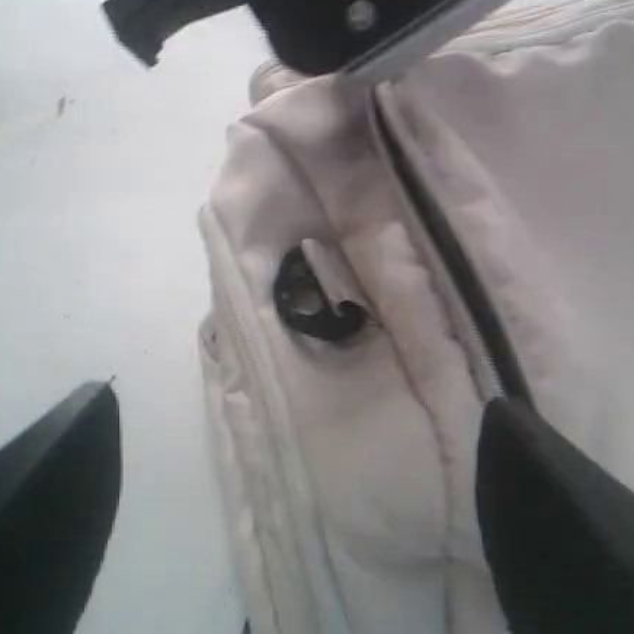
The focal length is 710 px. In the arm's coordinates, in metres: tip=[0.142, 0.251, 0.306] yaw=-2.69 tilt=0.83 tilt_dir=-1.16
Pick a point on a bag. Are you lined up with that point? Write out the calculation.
Bag: at (540, 223)
Where the gripper would land, going straight down: (261, 569)
Error right in the picture ≈ 0.118 m
Error up in the picture ≈ 0.137 m
Picture right, in the arm's axes = (cos(yaw), sin(yaw)) = (cos(-2.69), sin(-2.69)) = (-0.900, -0.436)
Picture up, in the arm's axes = (-sin(yaw), cos(yaw)) = (0.436, -0.900)
Move = error right · picture right + error up · picture up = 0.118 · (-0.900, -0.436) + 0.137 · (0.436, -0.900) = (-0.046, -0.175) m
Target = tip + move = (0.142, 0.251) + (-0.046, -0.175) = (0.096, 0.076) m
Distance to move = √((-0.046)² + (-0.175)²) = 0.181 m
Lined up (within 0.02 m)? 0.181 ≥ 0.02, so no
